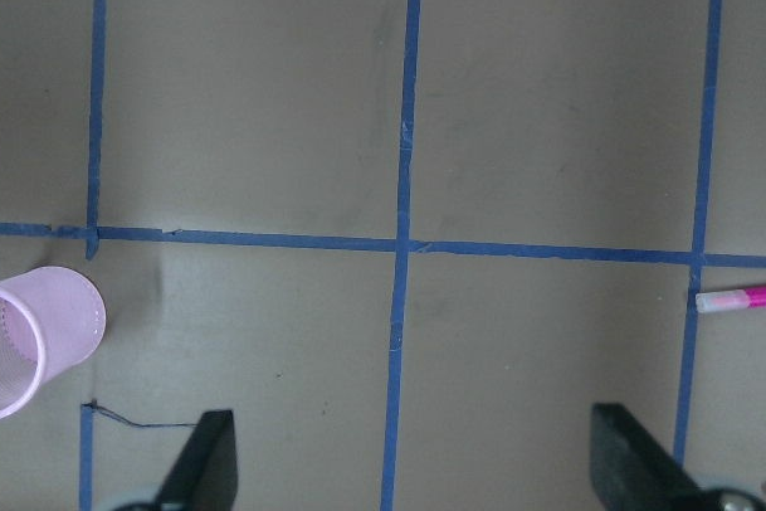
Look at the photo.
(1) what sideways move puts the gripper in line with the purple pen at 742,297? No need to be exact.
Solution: 0.29 meters to the right
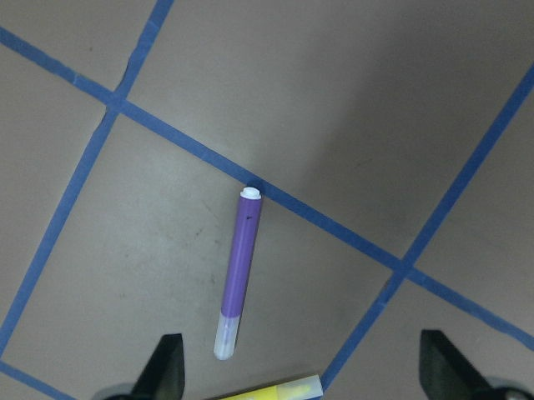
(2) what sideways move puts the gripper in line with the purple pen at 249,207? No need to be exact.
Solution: 0.03 meters to the left
